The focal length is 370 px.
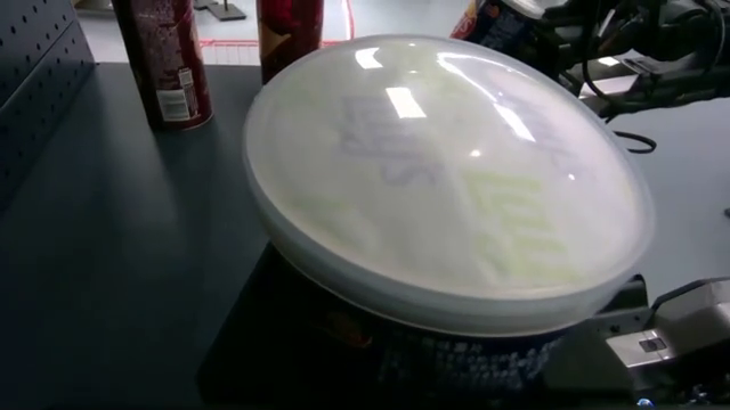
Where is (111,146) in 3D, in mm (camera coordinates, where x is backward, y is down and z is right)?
(-368, -64, -250)

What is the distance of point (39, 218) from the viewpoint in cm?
29.8

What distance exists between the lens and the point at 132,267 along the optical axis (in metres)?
0.27

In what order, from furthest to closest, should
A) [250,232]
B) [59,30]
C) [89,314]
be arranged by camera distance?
[59,30] > [250,232] > [89,314]

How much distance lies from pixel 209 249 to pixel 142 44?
0.628 feet

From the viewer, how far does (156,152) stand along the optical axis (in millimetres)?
367

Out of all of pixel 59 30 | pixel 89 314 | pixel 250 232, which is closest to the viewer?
pixel 89 314

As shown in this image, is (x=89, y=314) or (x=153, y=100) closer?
(x=89, y=314)

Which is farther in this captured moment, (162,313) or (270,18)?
(270,18)

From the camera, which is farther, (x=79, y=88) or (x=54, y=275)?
(x=79, y=88)

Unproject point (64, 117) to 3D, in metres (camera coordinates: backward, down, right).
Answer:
(-0.393, -0.098, -0.316)

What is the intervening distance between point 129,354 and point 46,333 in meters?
0.06

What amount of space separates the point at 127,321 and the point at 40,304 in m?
0.06

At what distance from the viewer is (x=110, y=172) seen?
34.2 centimetres

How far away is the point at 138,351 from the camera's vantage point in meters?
0.23

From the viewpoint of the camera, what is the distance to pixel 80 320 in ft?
0.79

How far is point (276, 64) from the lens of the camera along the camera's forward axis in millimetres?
389

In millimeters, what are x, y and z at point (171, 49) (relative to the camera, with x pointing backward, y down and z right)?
(-335, -145, -173)

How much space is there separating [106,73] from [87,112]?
0.288 feet

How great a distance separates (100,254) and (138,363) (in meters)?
0.10

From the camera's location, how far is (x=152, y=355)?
229mm

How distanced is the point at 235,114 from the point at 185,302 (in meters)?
0.24

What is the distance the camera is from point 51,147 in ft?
1.18
